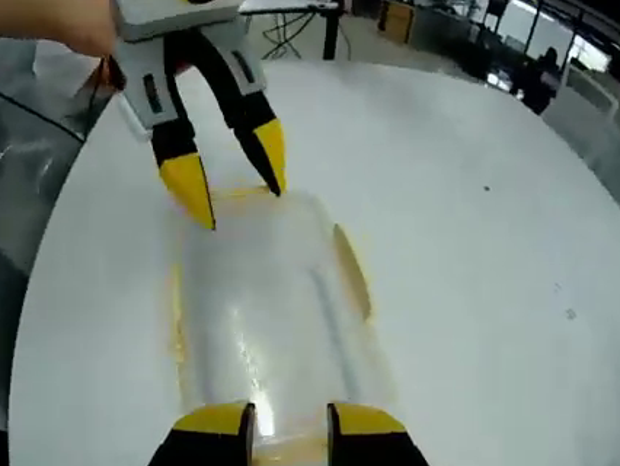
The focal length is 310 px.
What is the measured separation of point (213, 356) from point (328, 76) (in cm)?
60.3

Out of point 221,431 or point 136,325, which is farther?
point 136,325

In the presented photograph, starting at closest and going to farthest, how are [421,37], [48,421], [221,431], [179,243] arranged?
1. [221,431]
2. [48,421]
3. [179,243]
4. [421,37]

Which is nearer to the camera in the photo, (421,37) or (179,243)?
(179,243)

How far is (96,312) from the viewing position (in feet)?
0.72

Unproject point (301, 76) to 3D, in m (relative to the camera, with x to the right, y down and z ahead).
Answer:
(-0.010, -0.333, 0.595)

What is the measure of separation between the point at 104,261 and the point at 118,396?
0.455 feet

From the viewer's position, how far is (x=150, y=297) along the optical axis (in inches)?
9.33

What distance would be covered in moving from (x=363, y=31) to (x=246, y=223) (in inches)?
217.57

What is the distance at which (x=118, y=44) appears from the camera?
5.08 inches

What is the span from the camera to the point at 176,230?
0.948ft

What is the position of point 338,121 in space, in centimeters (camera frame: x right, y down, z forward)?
(4.7, -17.7, 46.5)

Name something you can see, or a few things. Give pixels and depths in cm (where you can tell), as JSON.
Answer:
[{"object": "yellow side latch", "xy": [350, 264]}, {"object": "container", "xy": [271, 313], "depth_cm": 24.2}]

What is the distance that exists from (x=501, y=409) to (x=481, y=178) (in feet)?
1.10

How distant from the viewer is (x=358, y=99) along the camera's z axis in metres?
0.54

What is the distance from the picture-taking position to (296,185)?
13.74 inches

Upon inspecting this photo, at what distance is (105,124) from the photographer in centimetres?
43.3

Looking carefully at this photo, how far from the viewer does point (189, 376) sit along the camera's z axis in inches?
7.82
